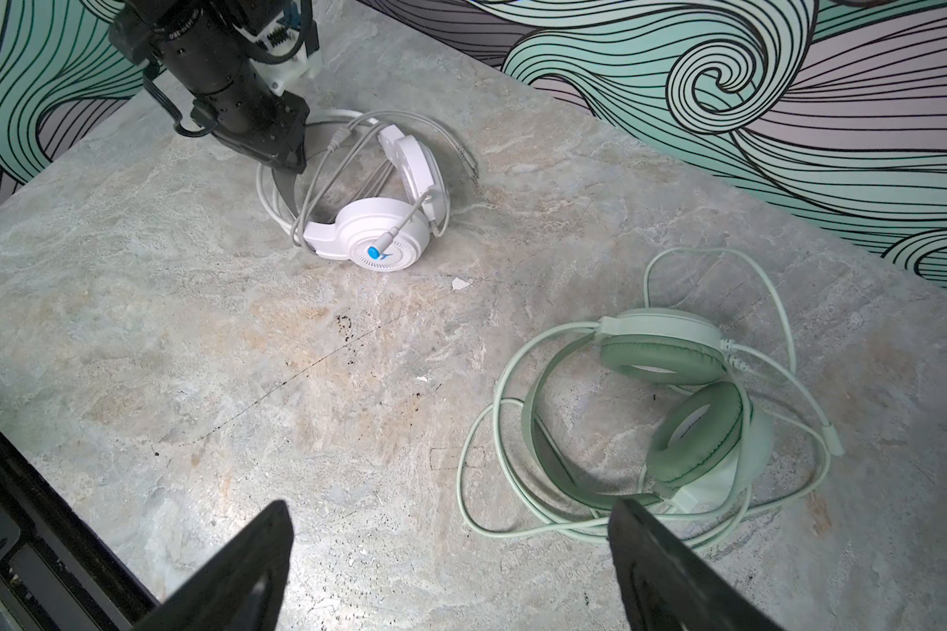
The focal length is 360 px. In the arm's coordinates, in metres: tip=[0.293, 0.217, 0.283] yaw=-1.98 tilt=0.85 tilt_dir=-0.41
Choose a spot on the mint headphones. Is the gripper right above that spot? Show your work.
Mint headphones: at (704, 452)
Going straight down, the gripper lands at: (446, 481)
Gap right in the image ≈ 0.201 m
Gap up in the image ≈ 0.021 m
Image right, in the arm's axes = (cos(yaw), sin(yaw)) = (cos(-1.98), sin(-1.98)) = (-0.398, -0.917)
Image up, in the arm's axes = (-sin(yaw), cos(yaw)) = (0.917, -0.398)
Move = gap right × image right + gap up × image up = 0.201 × (-0.398, -0.917) + 0.021 × (0.917, -0.398) = (-0.061, -0.193) m
Target = tip + move = (0.293, 0.217) + (-0.061, -0.193) = (0.232, 0.024) m
Distance to move = √((-0.061)² + (-0.193)²) = 0.202 m
Lined up (within 0.02 m)? 0.202 ≥ 0.02, so no
